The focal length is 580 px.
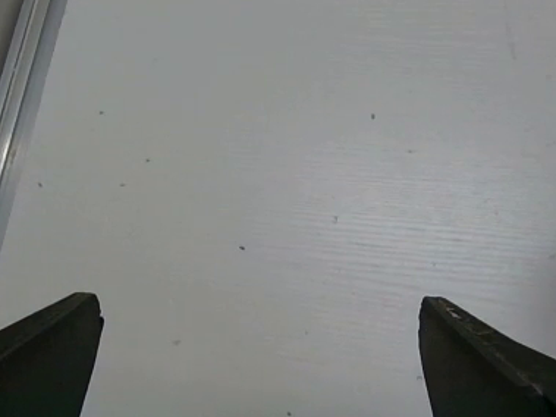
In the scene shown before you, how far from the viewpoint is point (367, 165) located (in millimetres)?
426

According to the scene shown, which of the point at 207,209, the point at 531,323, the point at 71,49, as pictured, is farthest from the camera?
the point at 71,49

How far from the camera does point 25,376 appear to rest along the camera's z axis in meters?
0.105

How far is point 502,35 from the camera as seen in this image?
0.443 meters

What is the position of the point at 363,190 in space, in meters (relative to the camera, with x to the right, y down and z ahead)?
(0.062, -0.013, 0.421)

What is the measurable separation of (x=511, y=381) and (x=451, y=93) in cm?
37.4

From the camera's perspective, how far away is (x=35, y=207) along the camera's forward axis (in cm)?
45.2

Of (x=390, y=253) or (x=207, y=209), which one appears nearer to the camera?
(x=390, y=253)

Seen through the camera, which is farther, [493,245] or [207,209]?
[207,209]

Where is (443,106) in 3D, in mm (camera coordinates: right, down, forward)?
(123, -75, 432)

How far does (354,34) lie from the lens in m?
0.460

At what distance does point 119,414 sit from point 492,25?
0.398 meters

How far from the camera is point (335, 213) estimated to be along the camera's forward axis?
1.373ft

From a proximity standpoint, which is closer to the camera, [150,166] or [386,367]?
[386,367]

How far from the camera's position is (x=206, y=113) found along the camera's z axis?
456 millimetres

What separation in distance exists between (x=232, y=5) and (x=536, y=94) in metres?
0.248

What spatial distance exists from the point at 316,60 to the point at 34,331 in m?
0.380

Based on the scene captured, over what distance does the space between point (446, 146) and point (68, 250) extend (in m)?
0.294

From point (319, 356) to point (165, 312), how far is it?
0.115 m

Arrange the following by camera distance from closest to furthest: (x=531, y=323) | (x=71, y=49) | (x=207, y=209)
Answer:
(x=531, y=323)
(x=207, y=209)
(x=71, y=49)

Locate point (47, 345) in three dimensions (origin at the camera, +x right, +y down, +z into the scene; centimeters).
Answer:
(-4.7, 2.8, 11.6)

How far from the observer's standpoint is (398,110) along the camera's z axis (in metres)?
0.436

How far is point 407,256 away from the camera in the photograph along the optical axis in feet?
1.321
